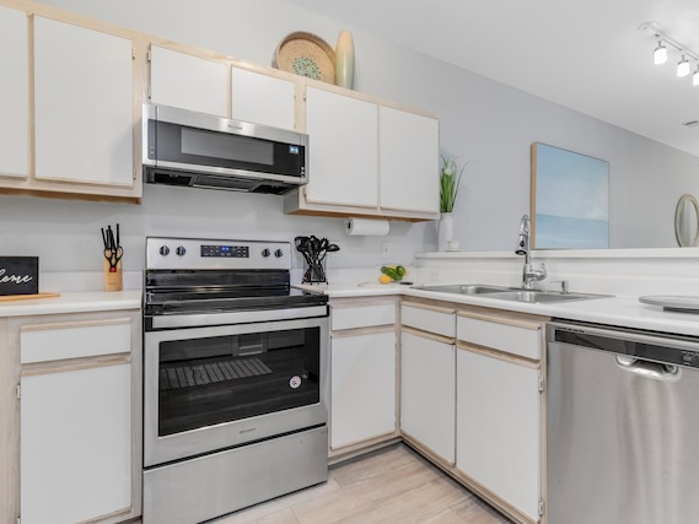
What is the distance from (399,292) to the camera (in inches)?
83.4

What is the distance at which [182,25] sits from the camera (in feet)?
6.99

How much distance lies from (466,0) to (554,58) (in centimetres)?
111

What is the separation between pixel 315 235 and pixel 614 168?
3.86 meters

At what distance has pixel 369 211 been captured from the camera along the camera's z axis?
2358mm

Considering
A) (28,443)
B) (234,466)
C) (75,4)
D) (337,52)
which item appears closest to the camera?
(28,443)

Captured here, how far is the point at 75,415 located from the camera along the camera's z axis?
142 cm

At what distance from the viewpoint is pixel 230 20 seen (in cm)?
225

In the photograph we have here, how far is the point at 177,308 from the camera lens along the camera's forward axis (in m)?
1.52

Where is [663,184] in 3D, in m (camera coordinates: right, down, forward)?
(4.22, -1.04, 4.88)

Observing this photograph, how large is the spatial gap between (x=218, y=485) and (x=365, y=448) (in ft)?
2.61

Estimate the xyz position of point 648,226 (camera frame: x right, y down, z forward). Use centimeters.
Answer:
(380, -45, 464)

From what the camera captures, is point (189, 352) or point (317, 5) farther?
point (317, 5)

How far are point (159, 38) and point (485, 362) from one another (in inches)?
82.6

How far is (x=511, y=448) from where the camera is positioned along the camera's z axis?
1471 millimetres

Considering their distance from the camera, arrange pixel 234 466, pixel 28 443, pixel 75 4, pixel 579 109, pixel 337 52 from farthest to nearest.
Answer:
1. pixel 579 109
2. pixel 337 52
3. pixel 75 4
4. pixel 234 466
5. pixel 28 443

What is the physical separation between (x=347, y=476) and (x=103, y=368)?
1.23m

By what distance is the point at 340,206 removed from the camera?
7.41 ft

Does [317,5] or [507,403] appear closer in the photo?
[507,403]

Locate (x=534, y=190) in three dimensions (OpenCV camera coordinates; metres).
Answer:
(1.78, -0.68, 3.52)

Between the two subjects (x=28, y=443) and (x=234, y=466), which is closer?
(x=28, y=443)

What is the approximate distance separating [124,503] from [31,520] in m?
0.28

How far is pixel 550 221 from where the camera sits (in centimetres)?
359
